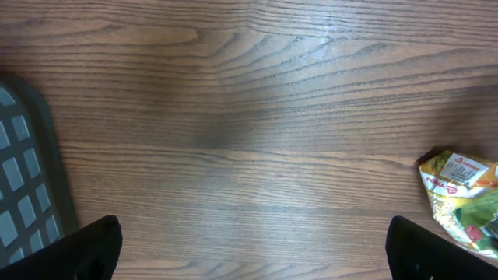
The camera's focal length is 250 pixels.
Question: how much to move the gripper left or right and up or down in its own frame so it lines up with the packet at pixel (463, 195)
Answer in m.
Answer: right 0.218 and down 0.091

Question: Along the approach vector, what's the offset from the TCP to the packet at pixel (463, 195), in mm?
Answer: 135

